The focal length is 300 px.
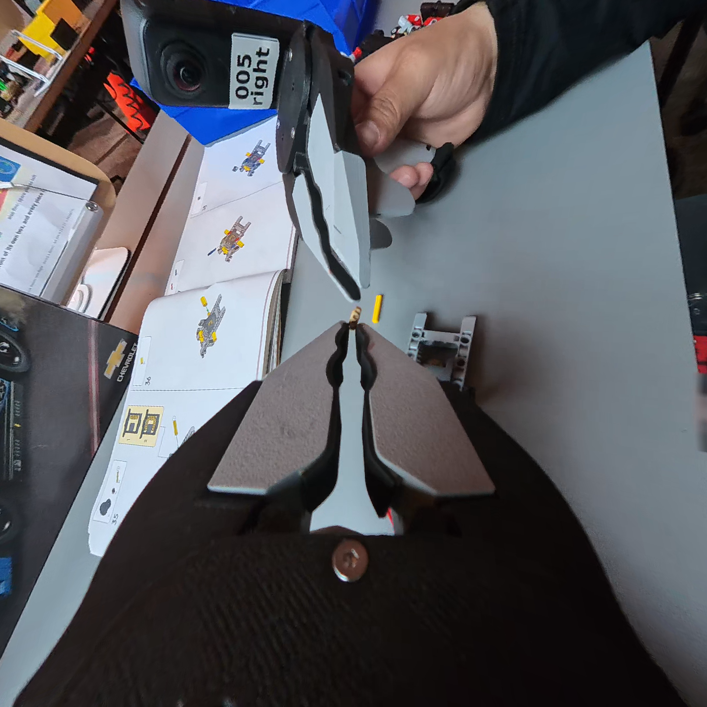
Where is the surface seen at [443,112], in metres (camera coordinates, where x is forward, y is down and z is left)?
(0.195, -0.158, -0.059)

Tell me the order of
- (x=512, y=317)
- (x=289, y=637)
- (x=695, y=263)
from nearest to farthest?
(x=289, y=637)
(x=512, y=317)
(x=695, y=263)

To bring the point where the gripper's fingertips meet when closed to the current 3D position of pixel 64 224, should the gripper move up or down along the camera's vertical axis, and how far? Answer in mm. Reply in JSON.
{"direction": "up", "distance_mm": 146}

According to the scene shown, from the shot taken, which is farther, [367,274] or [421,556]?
[367,274]

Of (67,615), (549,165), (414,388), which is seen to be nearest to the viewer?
(414,388)

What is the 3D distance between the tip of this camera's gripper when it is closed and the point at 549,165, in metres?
0.200

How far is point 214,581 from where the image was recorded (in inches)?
1.86

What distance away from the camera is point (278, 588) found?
4.7 centimetres

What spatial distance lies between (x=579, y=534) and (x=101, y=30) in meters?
2.448

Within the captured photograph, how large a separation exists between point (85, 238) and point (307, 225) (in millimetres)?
366

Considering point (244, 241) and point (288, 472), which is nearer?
point (288, 472)

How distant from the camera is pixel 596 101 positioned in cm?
21.8

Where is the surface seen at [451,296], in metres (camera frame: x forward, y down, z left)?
(0.215, -0.041, -0.071)

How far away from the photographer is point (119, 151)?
264.0cm

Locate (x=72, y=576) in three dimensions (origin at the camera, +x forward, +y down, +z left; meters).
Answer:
(0.278, 0.209, 0.264)

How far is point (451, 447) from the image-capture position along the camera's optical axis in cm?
7.4

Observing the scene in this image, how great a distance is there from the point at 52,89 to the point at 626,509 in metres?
2.115

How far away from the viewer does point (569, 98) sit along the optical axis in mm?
228

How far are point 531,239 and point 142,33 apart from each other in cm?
24.4

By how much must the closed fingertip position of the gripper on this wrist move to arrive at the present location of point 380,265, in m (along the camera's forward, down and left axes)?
(0.099, -0.060, -0.023)

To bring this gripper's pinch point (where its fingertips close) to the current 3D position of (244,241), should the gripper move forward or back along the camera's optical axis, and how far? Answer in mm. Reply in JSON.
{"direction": "forward", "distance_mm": 183}

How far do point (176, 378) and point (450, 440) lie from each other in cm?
30.8

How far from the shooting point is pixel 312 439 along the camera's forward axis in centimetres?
7.6

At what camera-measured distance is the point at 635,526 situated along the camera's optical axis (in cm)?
13.9

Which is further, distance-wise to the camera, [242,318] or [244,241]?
[244,241]

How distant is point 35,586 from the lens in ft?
0.968

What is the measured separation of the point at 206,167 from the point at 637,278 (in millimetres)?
517
